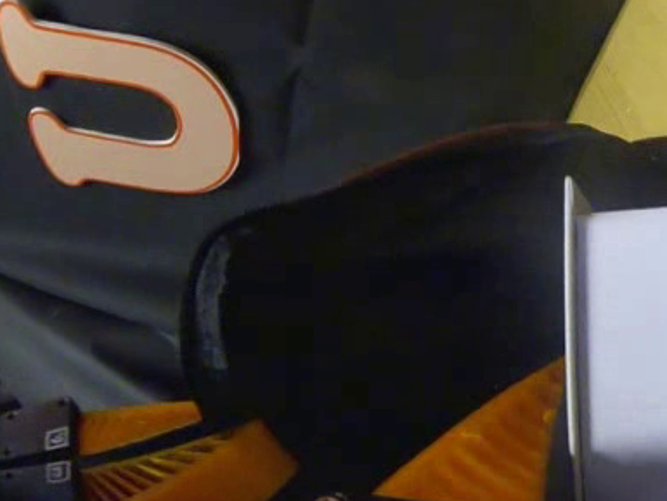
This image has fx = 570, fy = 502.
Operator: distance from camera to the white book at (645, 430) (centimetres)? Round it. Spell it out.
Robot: ten centimetres
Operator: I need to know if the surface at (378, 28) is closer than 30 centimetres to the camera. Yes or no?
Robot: no
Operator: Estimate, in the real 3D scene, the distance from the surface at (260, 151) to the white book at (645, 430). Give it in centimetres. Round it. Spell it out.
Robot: fifty-six centimetres
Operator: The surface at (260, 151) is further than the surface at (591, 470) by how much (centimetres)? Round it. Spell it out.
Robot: fifty-one centimetres
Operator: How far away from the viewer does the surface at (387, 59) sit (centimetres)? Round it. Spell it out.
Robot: fifty-one centimetres
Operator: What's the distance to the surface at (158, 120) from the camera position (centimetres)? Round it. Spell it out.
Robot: fifty-seven centimetres
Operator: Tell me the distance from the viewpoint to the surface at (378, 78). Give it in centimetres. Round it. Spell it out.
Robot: fifty-three centimetres
